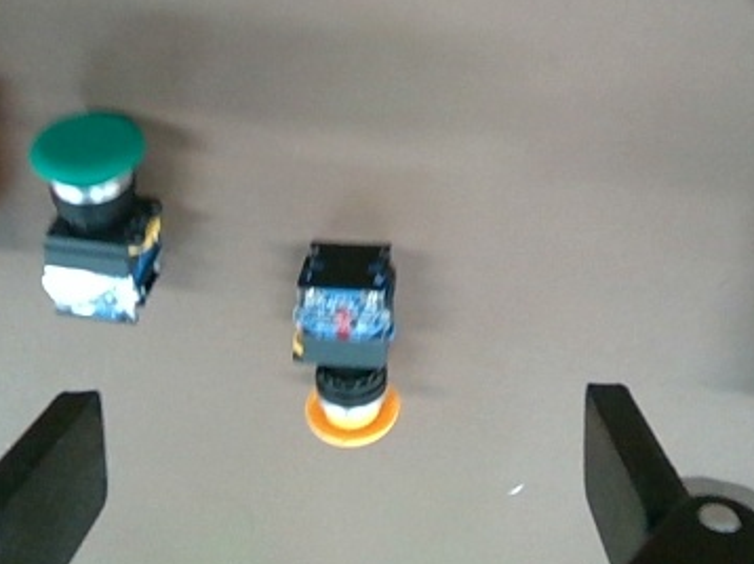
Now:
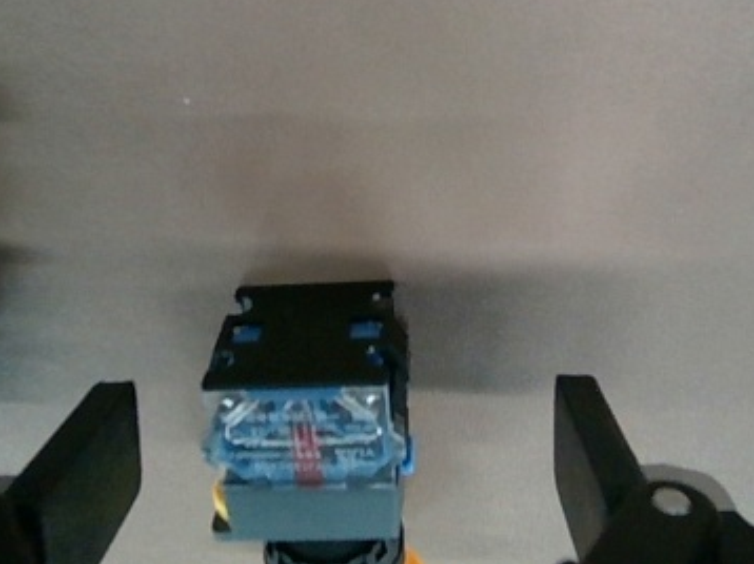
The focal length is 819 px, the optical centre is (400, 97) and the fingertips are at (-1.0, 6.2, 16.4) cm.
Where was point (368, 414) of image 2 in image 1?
[373, 305]
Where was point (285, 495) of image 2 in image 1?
[330, 343]
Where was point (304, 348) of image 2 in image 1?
[345, 272]
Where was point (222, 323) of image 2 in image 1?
[305, 257]
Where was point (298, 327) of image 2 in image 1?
[342, 262]
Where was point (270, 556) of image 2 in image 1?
[319, 373]
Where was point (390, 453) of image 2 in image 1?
[383, 325]
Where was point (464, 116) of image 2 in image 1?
[426, 166]
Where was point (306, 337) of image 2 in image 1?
[346, 267]
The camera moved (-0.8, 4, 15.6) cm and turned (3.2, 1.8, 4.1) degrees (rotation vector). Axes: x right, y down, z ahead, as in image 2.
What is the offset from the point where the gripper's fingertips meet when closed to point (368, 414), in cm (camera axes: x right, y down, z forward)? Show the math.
Match in image 1: (373, 305)
Lens distortion: small
With the camera's turn undone = (373, 305) rotated by (-3.2, -1.8, -4.1) degrees = (363, 357)
Parallax in y = 357 - 414 = -57 px
Pixels from centre = 357 - 97 = 260 px
Depth = (focal length * move down - pixels from centre * move ahead) / parallax = (819 * 4 - 260 * 15.6) / (-57) = (3276 - 4056) / (-57) = -780 / (-57) = 13.7 cm
Right of the camera = (x - centre x) * depth / focal length = (368 - 400) * 13.7 / 819 = -0.5 cm
Down from the camera = (y - centre y) * depth / focal length = (414 - 97) * 13.7 / 819 = 5.3 cm
From the fingertips = (right, down, depth) - fingertips = (-0.5, 5.3, 13.7) - (-1.0, 6.2, 16.4) = (0.5, -0.9, -2.7) cm
Is that point where the fingertips would close? maybe
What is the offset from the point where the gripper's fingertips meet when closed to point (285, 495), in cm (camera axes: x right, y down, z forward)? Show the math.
Match in image 1: (330, 343)
Lens distortion: small
With the camera's turn undone = (330, 343) rotated by (-3.2, -1.8, -4.1) degrees = (322, 400)
Parallax in y = 400 - 495 = -95 px
Pixels from centre = 400 - 97 = 303 px
Depth = (focal length * move down - pixels from centre * move ahead) / parallax = (819 * 4 - 303 * 15.6) / (-95) = (3276 - 4726.8) / (-95) = -1450.8 / (-95) = 15.3 cm
Right of the camera = (x - centre x) * depth / focal length = (285 - 400) * 15.3 / 819 = -2.1 cm
Down from the camera = (y - centre y) * depth / focal length = (495 - 97) * 15.3 / 819 = 7.4 cm
From the fingertips = (right, down, depth) - fingertips = (-2.1, 7.4, 15.3) - (-1.0, 6.2, 16.4) = (-1.1, 1.2, -1.1) cm
Is that point where the fingertips would close? maybe
